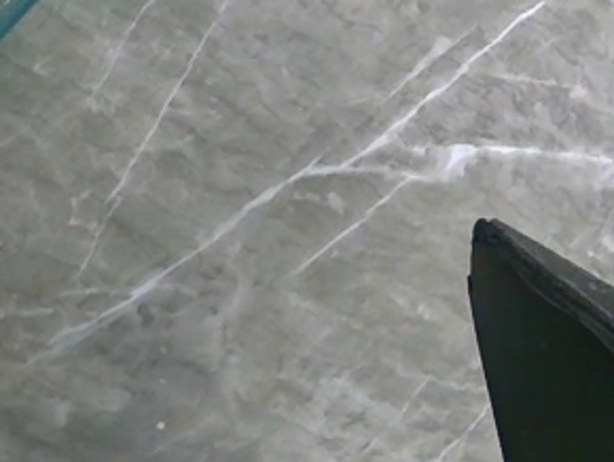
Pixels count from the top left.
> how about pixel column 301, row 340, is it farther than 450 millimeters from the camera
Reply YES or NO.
NO.
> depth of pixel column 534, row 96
339 millimeters.
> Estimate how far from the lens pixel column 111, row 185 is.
266 millimeters.
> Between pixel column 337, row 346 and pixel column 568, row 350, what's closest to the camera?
Pixel column 568, row 350.
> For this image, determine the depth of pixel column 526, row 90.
336 millimeters.
